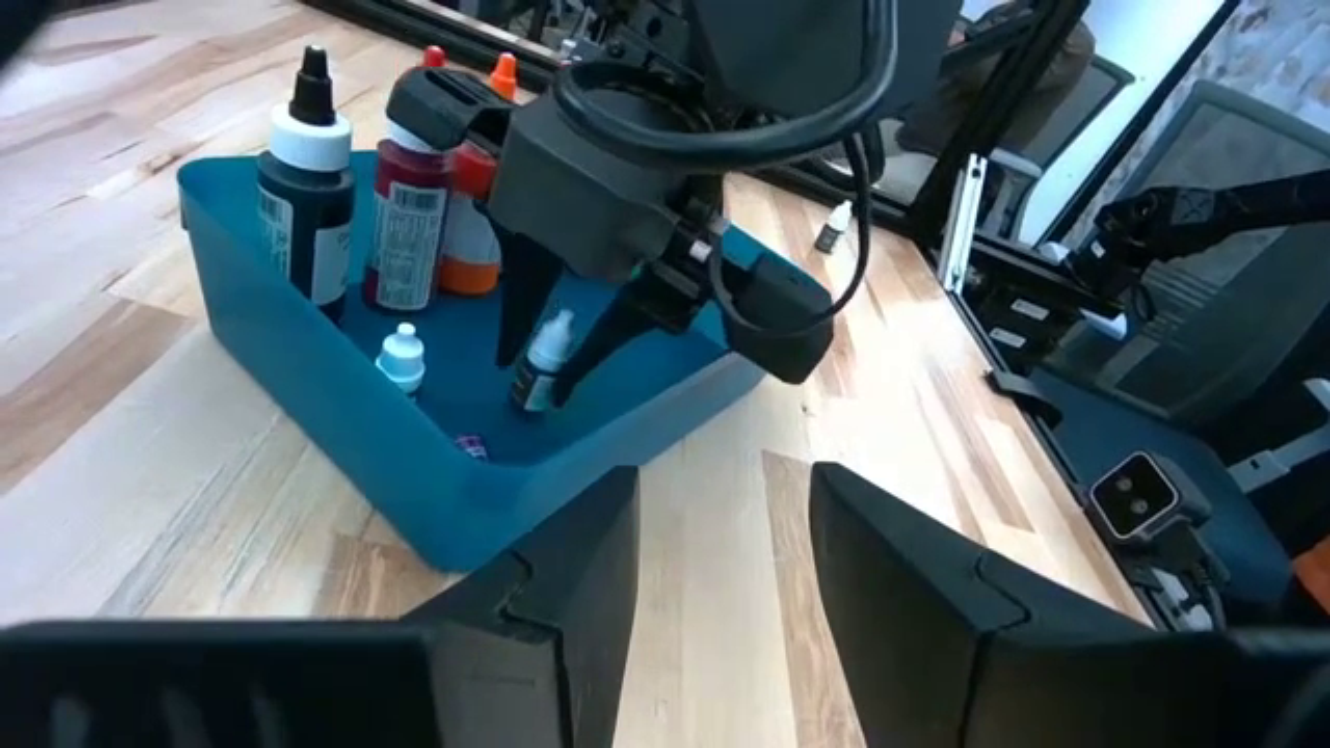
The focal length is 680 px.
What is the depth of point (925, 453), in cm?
41.9
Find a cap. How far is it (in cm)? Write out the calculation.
Position in the image: (408, 364)
Edge pixels: (386, 337), (422, 373)
Size in the image = sqrt((422 - 386)**2 + (373 - 337)**2) = 51 px
Physical size ~ 1.9 cm
Depth = focal length * physical size / size in the image = 680 * 1.9 / 51 = 25.3 cm
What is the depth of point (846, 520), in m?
0.09
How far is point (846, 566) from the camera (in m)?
0.09
